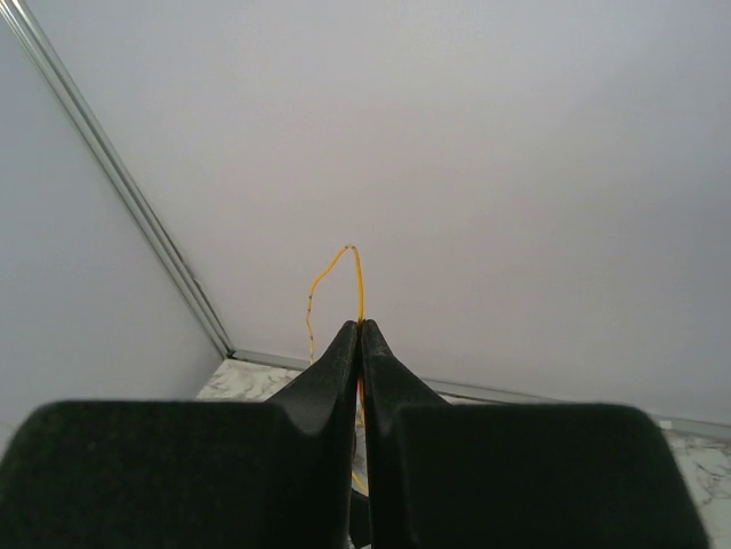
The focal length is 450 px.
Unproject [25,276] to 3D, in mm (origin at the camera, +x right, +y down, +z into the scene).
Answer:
(-577, -1, 748)

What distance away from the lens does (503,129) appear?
532mm

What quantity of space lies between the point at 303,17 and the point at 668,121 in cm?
42.9

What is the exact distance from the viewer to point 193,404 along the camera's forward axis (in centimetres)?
3.3

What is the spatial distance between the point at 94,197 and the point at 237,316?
1.229ft

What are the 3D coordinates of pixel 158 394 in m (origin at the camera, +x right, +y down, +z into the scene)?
(-0.455, 0.254, 0.968)

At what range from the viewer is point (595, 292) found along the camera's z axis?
0.62m

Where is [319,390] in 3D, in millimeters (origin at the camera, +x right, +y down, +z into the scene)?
(-9, 22, 86)

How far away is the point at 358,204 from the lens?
2.262 ft

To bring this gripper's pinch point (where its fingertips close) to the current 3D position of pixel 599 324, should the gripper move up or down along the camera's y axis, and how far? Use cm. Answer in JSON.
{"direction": "down", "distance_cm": 5.1}

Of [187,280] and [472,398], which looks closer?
[472,398]

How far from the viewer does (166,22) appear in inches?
24.75

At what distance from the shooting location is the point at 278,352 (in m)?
1.05

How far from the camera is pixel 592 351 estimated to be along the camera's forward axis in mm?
685

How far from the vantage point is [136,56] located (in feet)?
2.25

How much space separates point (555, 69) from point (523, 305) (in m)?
0.34

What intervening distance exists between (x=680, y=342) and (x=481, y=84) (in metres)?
0.45

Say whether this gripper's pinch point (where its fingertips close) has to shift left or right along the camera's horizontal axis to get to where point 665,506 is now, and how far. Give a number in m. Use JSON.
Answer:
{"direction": "right", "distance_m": 0.025}

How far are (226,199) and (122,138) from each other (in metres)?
0.23

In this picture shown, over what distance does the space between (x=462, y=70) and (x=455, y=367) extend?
0.52 m

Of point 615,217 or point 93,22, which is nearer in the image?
point 615,217

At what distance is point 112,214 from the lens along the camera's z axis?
88.3cm

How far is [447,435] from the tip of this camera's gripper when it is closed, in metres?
0.12

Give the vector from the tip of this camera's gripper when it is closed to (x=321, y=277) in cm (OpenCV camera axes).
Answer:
(-7.8, -1.7, 66.5)

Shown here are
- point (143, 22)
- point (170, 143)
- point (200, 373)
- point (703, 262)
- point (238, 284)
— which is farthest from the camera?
point (200, 373)

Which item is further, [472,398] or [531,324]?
[472,398]

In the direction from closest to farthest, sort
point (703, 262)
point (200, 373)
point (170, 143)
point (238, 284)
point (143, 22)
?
point (703, 262) → point (143, 22) → point (170, 143) → point (238, 284) → point (200, 373)
